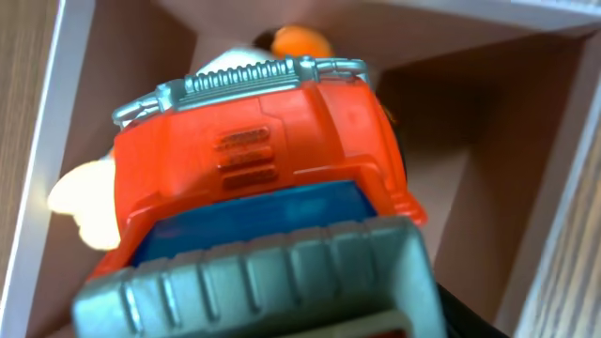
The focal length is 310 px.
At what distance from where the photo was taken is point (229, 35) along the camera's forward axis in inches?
7.22

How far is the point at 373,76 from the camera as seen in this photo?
0.594ft

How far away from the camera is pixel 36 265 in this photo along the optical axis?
0.141 meters

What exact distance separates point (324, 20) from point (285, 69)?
2.45 inches

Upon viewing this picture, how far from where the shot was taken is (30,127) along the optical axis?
0.242m

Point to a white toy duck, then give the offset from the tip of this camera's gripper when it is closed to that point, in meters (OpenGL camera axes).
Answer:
(81, 196), offset (-0.095, 0.022, -0.037)

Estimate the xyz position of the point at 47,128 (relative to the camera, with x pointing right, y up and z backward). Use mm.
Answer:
(-111, 18, -132)

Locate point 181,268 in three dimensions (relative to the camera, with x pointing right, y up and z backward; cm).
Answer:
(-2.1, -1.7, -5.4)

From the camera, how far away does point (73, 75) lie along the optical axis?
0.135 meters

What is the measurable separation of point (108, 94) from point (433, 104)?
0.176 m

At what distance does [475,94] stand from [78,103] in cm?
20.4

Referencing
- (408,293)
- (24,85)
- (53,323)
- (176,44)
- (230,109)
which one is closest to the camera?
(408,293)

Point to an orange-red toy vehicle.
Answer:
(272, 141)

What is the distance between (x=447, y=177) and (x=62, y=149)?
0.650 feet

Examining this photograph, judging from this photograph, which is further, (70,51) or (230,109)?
(70,51)

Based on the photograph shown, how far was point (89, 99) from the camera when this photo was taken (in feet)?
0.474

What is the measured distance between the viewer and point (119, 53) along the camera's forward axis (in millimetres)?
153

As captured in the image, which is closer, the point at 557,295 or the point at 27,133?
the point at 557,295

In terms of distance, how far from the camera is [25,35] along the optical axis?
0.240 m
